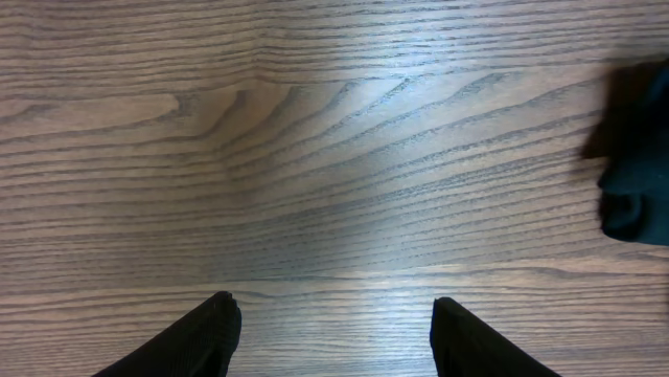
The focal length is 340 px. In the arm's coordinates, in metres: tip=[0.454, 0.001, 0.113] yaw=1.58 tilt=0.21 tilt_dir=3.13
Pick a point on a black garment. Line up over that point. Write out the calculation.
Black garment: at (635, 178)
Going straight down, the gripper lands at: (333, 196)
Error right in the picture ≈ 0.175 m
Error up in the picture ≈ 0.015 m
Picture right, in the arm's axes = (cos(yaw), sin(yaw)) = (cos(1.58), sin(1.58)) = (-0.009, 1.000)
Picture up, in the arm's axes = (-sin(yaw), cos(yaw)) = (-1.000, -0.009)
Move = error right · picture right + error up · picture up = 0.175 · (-0.009, 1.000) + 0.015 · (-1.000, -0.009) = (-0.017, 0.175) m
New position = tip + move = (0.454, 0.001) + (-0.017, 0.175) = (0.437, 0.176) m
Length of the move = √((-0.017)² + 0.175²) = 0.176 m
Lined up before the move (within 0.02 m)? 0.176 ≥ 0.02, so no
